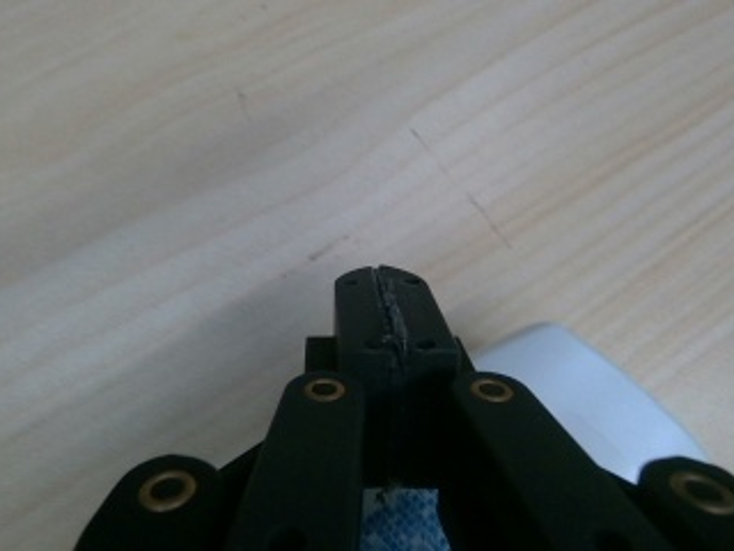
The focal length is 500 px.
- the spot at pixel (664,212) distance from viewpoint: 6.1in.
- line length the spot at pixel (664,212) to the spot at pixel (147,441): 6.2in.
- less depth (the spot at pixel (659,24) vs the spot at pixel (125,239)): The spot at pixel (125,239).
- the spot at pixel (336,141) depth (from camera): 5.7in.
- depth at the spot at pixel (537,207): 5.8in.
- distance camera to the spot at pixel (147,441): 4.5in.
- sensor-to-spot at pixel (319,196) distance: 5.5in.
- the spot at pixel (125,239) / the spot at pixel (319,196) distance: 2.1in.
